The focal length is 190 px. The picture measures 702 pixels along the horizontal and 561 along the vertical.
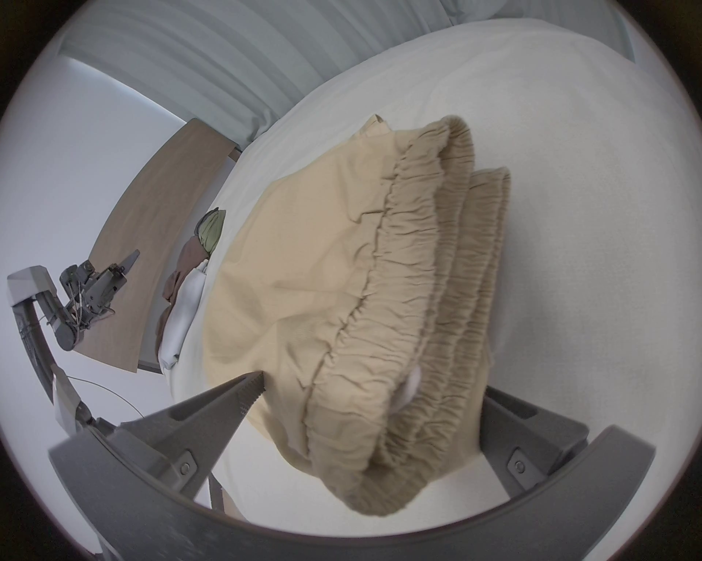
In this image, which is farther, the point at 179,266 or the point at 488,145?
the point at 179,266

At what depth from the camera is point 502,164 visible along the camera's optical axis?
3.42 inches

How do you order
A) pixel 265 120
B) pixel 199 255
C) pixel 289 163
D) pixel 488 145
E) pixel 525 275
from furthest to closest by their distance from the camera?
pixel 265 120 > pixel 199 255 > pixel 289 163 > pixel 488 145 > pixel 525 275

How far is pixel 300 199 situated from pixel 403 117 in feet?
0.483

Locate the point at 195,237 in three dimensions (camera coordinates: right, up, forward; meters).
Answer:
(-0.484, 0.137, 0.483)

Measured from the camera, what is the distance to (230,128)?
897 millimetres

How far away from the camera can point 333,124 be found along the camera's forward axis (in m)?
0.275

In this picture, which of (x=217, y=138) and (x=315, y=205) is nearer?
(x=315, y=205)

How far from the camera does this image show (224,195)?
69.2 cm

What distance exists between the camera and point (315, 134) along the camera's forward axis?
304mm

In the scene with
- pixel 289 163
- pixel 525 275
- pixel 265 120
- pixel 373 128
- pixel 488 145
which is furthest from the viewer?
pixel 265 120

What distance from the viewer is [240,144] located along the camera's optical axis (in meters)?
1.011

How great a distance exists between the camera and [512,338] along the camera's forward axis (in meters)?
0.065

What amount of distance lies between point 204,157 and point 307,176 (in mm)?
1339

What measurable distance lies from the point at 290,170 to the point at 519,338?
0.361 meters

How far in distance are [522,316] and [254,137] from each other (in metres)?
1.529

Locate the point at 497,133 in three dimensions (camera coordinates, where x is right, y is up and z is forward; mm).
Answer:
(106, 106, 92)

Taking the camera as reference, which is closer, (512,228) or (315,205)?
(512,228)

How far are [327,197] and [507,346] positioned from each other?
5.63 inches

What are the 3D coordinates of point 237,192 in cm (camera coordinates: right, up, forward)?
(-35.7, 28.1, 51.6)

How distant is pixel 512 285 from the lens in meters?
0.072

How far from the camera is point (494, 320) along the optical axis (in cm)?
7.3

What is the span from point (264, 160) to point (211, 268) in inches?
13.59
